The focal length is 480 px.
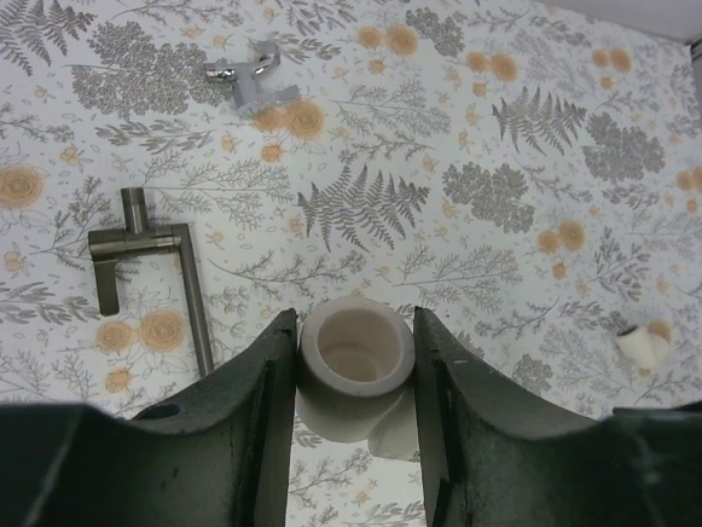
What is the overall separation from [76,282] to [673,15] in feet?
2.89

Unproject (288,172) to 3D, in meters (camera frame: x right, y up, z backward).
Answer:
(-0.066, 0.097, -0.504)

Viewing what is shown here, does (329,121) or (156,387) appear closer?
(156,387)

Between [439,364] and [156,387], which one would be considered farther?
[156,387]

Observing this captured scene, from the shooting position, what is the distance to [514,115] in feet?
1.99

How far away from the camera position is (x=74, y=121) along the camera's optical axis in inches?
17.82

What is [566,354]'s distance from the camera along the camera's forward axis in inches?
22.20

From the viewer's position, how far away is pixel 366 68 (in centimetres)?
55.6

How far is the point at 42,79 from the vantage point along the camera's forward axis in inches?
17.77

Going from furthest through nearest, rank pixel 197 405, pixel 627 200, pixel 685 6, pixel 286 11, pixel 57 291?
pixel 685 6, pixel 627 200, pixel 286 11, pixel 57 291, pixel 197 405

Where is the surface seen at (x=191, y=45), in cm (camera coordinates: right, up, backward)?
(-16.8, 23.0, -49.9)

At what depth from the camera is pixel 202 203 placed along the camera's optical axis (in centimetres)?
47.3

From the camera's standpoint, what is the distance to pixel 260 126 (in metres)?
0.51

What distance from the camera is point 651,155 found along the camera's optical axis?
670mm

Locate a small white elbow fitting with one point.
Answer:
(355, 360)

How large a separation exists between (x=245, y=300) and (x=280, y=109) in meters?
0.21

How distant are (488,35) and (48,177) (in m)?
0.54

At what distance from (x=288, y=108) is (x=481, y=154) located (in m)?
0.24
